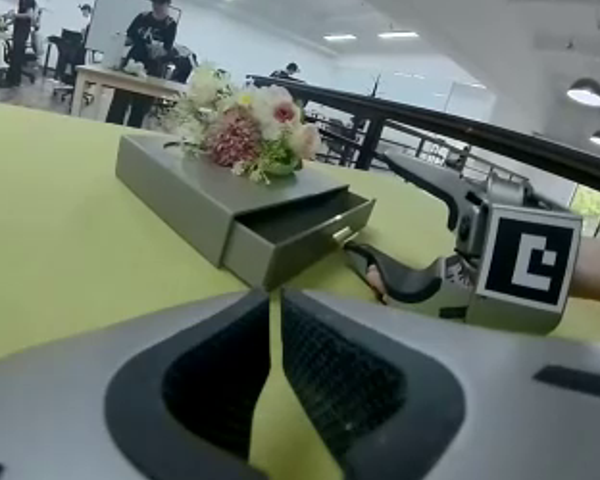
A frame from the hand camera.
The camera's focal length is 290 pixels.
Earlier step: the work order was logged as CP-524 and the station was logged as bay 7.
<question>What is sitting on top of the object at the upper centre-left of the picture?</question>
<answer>A bunch of flowers</answer>
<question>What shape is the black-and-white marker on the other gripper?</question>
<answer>Square</answer>
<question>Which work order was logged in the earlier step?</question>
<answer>CP-524</answer>
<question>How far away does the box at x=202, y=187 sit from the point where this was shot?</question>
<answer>~0.222 metres</answer>
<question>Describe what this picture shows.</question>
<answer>A gripper with dark jaws points at a grey box with a partly open drawer and flowers on top, on a yellow-green table, while a second gripper with a square marker is near the drawer's handle and people stand in the room behind.</answer>
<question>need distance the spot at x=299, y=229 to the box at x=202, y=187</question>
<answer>~0.084 metres</answer>
